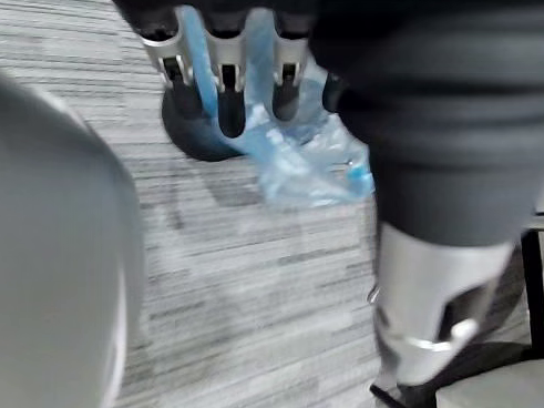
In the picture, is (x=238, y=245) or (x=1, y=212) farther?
(x=238, y=245)

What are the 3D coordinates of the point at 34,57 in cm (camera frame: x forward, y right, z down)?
(46.0, -34.0, -21.1)

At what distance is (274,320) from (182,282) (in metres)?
0.199

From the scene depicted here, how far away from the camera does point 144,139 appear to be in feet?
1.727

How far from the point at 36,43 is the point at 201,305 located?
0.469 metres

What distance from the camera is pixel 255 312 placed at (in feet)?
2.026

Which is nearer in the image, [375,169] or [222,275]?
[375,169]

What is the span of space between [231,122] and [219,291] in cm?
46.8

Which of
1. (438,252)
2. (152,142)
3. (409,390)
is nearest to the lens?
(438,252)

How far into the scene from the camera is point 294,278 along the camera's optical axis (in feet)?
2.167

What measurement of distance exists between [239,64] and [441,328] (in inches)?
4.69

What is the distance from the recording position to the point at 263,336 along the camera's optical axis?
2.054ft

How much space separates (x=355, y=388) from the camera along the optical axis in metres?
0.730

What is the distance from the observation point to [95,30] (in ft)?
1.628

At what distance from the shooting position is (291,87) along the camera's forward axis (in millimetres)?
148

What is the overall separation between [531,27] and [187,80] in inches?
5.29

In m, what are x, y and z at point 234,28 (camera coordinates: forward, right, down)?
(0.112, -0.013, -0.061)

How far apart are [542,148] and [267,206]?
592 mm

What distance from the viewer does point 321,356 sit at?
691 millimetres

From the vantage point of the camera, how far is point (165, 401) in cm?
53.5

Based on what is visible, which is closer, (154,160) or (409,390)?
(154,160)

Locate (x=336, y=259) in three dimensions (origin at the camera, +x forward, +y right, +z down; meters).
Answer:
(0.711, 0.135, 0.117)

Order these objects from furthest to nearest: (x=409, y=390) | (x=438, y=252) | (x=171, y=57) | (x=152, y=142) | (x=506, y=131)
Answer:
(x=409, y=390)
(x=152, y=142)
(x=171, y=57)
(x=438, y=252)
(x=506, y=131)
